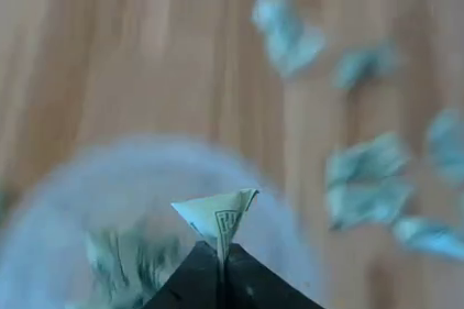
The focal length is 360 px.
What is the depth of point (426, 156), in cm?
25.5
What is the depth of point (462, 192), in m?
0.252
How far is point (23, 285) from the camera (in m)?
0.186
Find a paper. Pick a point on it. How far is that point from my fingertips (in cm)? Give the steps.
Where the fingertips would meet: at (222, 263), depth ≈ 11.0 cm
Paper: at (449, 155), depth ≈ 25.9 cm
Ahead = object depth - fingertip depth = 25.9 - 11.0 = 14.9 cm
Right of the fingertips ≈ 18.1 cm
Down from the fingertips ≈ -5.3 cm
Straight-line distance = sqrt(ahead^2 + right^2 + down^2) = sqrt(14.9^2 + 18.1^2 + (-5.3)^2) = 24.0 cm
